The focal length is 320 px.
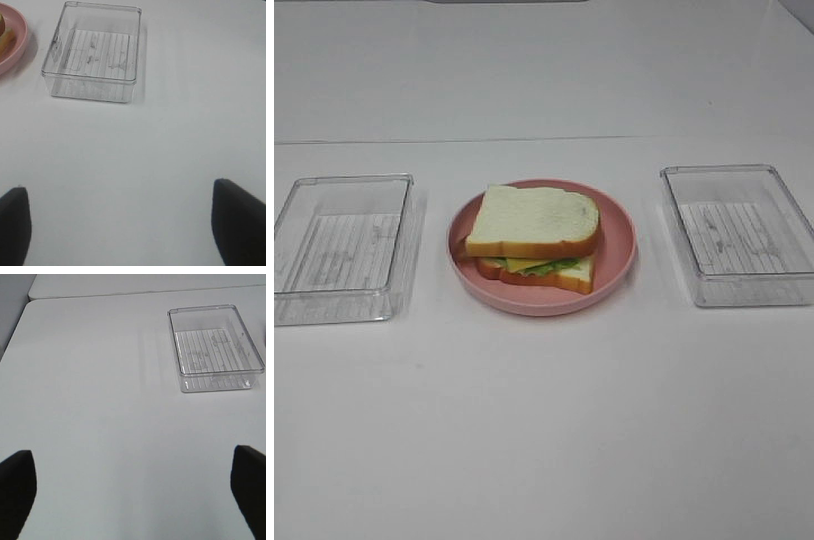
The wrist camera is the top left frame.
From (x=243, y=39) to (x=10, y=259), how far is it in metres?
0.58

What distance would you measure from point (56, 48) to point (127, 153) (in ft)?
0.68

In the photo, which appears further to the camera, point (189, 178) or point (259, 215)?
point (189, 178)

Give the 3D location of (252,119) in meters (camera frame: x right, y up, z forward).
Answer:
(0.169, 0.020, 0.471)

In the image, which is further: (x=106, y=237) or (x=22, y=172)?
(x=22, y=172)

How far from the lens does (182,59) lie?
0.54 metres

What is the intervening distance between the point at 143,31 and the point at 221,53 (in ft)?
0.46

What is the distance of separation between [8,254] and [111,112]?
14.45 inches

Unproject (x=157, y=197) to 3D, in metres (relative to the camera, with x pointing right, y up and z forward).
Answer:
(0.029, -0.075, 0.383)

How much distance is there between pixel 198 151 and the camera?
42.8 centimetres

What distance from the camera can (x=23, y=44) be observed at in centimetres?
49.1

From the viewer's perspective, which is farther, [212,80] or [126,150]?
[212,80]

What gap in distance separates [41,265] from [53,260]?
13mm

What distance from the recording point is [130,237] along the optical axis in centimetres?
35.1

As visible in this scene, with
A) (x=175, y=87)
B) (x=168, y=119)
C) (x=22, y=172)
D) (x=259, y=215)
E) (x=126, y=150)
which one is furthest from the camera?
(x=175, y=87)

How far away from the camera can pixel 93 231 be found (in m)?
0.35

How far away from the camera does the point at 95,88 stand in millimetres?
449

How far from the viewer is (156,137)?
436mm

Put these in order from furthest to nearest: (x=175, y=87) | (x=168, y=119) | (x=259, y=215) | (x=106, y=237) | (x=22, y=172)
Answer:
(x=175, y=87) → (x=168, y=119) → (x=22, y=172) → (x=106, y=237) → (x=259, y=215)

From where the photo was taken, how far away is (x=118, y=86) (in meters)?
0.45

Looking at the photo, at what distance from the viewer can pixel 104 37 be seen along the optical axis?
22.18 inches

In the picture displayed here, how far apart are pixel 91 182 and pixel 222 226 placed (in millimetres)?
287

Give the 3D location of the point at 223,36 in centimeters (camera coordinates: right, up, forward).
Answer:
(16.3, 17.3, 58.8)
